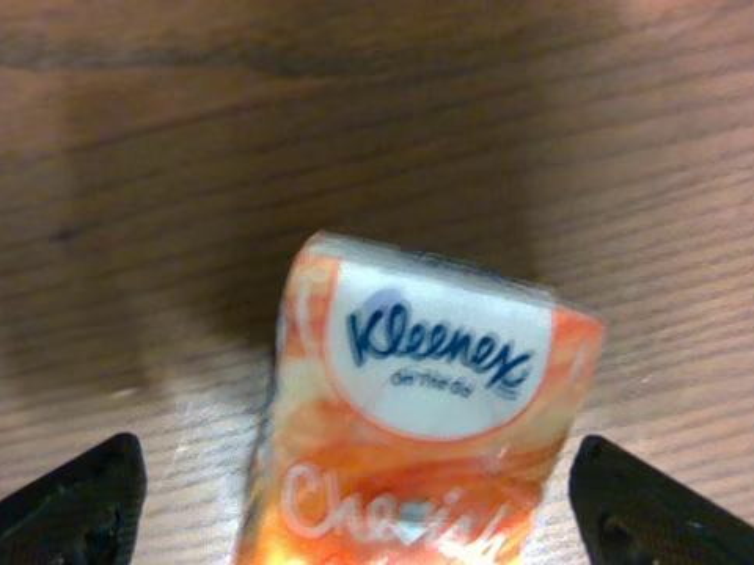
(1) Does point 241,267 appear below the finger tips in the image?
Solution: No.
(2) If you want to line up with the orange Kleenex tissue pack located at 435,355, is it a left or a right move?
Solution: Right.
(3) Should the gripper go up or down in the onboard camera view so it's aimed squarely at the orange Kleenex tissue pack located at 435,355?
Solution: Up.
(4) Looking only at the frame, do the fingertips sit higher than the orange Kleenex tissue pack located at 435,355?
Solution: No.
